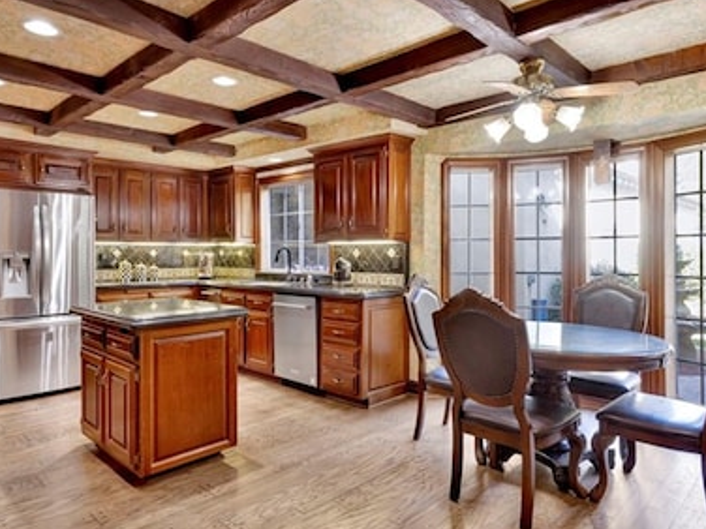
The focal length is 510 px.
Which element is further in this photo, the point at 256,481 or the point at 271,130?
the point at 271,130

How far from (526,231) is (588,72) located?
56.9 inches

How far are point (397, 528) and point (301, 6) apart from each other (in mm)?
2542

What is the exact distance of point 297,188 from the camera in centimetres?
589

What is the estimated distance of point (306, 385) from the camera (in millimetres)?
4663

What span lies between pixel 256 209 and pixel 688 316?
449 cm

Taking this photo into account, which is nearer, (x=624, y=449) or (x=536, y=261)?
(x=624, y=449)

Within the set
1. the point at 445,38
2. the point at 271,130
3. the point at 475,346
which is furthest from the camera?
the point at 271,130

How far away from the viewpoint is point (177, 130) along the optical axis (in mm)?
5039

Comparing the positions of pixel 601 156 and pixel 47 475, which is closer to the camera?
pixel 47 475

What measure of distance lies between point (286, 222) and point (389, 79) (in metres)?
3.02

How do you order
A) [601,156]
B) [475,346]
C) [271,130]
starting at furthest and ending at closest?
[271,130] > [601,156] > [475,346]

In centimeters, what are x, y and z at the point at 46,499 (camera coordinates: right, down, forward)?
(-157, 120, 259)

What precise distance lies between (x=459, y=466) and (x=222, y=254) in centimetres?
489

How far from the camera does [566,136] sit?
3947 millimetres

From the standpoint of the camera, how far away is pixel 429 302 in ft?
12.7

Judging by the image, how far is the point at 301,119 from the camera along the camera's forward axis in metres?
4.78

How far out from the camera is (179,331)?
281 cm

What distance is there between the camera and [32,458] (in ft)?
10.2

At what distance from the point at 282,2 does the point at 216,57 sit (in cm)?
80

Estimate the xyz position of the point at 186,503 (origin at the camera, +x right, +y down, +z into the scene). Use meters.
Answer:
(-0.84, 1.21, 2.59)

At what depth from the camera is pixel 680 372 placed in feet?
12.8

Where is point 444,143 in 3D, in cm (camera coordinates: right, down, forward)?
(78, -106, 446)
